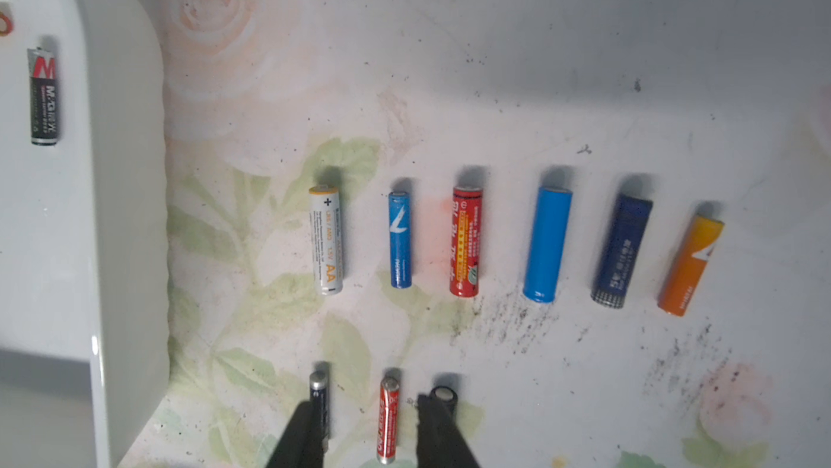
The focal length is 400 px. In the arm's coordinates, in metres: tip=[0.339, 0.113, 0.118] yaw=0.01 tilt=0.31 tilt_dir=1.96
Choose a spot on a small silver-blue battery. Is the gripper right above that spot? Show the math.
Small silver-blue battery: at (399, 199)
Where the gripper would land: (385, 253)
Gap right in the image ≈ 0.006 m
Gap up in the image ≈ 0.028 m
Image right, in the arm's axes = (cos(yaw), sin(yaw)) = (cos(0.01), sin(0.01)) = (1.000, 0.010)
Image up, in the arm's axes = (-sin(yaw), cos(yaw)) = (-0.010, 1.000)
Move = gap right · image right + gap up · image up = 0.006 · (1.000, 0.010) + 0.028 · (-0.010, 1.000) = (0.006, 0.028) m
Goal = tip + move = (0.339, 0.113) + (0.006, 0.028) = (0.345, 0.141) m
Distance to move = √(0.006² + 0.028²) = 0.029 m
Lined up (within 0.02 m)? 0.029 ≥ 0.02, so no
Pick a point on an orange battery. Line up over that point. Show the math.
Orange battery: at (704, 231)
Where the gripper would land: (385, 253)
Gap right in the image ≈ 0.138 m
Gap up in the image ≈ 0.018 m
Image right, in the arm's axes = (cos(yaw), sin(yaw)) = (cos(0.01), sin(0.01)) = (1.000, 0.010)
Image up, in the arm's axes = (-sin(yaw), cos(yaw)) = (-0.010, 1.000)
Move = gap right · image right + gap up · image up = 0.138 · (1.000, 0.010) + 0.018 · (-0.010, 1.000) = (0.138, 0.019) m
Goal = tip + move = (0.339, 0.113) + (0.138, 0.019) = (0.477, 0.132) m
Distance to move = √(0.138² + 0.019²) = 0.139 m
Lined up to begin with (within 0.02 m)? 0.139 ≥ 0.02, so no
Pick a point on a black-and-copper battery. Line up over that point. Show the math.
Black-and-copper battery: at (43, 61)
Where the gripper would land: (385, 253)
Gap right in the image ≈ -0.165 m
Gap up in the image ≈ 0.087 m
Image right, in the arm's axes = (cos(yaw), sin(yaw)) = (cos(0.01), sin(0.01)) = (1.000, 0.010)
Image up, in the arm's axes = (-sin(yaw), cos(yaw)) = (-0.010, 1.000)
Move = gap right · image right + gap up · image up = -0.165 · (1.000, 0.010) + 0.087 · (-0.010, 1.000) = (-0.166, 0.085) m
Goal = tip + move = (0.339, 0.113) + (-0.166, 0.085) = (0.173, 0.198) m
Distance to move = √((-0.166)² + 0.085²) = 0.186 m
Lined up to begin with (within 0.02 m)? 0.186 ≥ 0.02, so no
